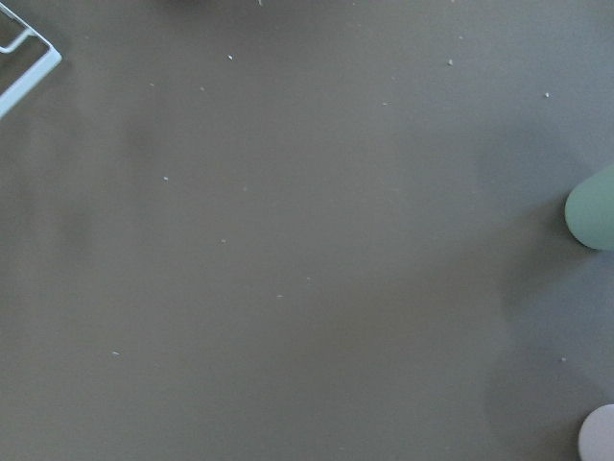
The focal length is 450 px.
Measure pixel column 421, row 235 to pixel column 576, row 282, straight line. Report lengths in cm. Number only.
12.8
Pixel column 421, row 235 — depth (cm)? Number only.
35.0
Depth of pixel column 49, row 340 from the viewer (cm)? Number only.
32.0
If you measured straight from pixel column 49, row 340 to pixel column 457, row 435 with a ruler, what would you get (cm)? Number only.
30.5
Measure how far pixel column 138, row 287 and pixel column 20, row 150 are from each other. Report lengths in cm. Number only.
14.0
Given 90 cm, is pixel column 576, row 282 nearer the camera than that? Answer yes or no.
Yes
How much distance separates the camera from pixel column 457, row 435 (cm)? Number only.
32.8
